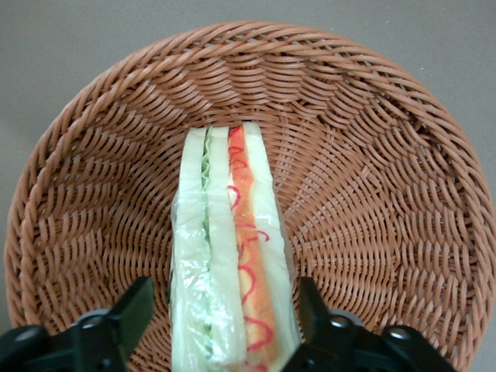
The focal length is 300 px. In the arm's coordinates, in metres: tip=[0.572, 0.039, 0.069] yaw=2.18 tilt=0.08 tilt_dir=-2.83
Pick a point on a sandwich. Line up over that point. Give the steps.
Sandwich: at (232, 256)
Spot straight below the gripper: (227, 286)
Error right in the image ~ 0.004 m
Error up in the image ~ 0.027 m
Image right, in the arm's axes = (cos(yaw), sin(yaw)) = (cos(2.18), sin(2.18)) = (-0.572, 0.820)
Image up, in the arm's axes = (-sin(yaw), cos(yaw)) = (-0.820, -0.572)
Move = error right * image right + error up * image up = 0.004 * (-0.572, 0.820) + 0.027 * (-0.820, -0.572) = (-0.024, -0.012) m
New position = tip + move = (0.572, 0.039) + (-0.024, -0.012) = (0.548, 0.027) m
Length of the move = sqrt((-0.024)**2 + (-0.012)**2) = 0.027 m
Already lined up (within 0.02 m)? 0.027 >= 0.02, so no
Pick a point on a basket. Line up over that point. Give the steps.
Basket: at (387, 194)
Spot straight below the gripper: (227, 286)
Error right in the image ~ 0.114 m
Error up in the image ~ 0.043 m
Image right, in the arm's axes = (cos(yaw), sin(yaw)) = (cos(2.18), sin(2.18)) = (-0.572, 0.820)
Image up, in the arm's axes = (-sin(yaw), cos(yaw)) = (-0.820, -0.572)
Move = error right * image right + error up * image up = 0.114 * (-0.572, 0.820) + 0.043 * (-0.820, -0.572) = (-0.100, 0.069) m
New position = tip + move = (0.572, 0.039) + (-0.100, 0.069) = (0.472, 0.108) m
Length of the move = sqrt((-0.100)**2 + 0.069**2) = 0.121 m
Already lined up (within 0.02 m)? 0.121 >= 0.02, so no
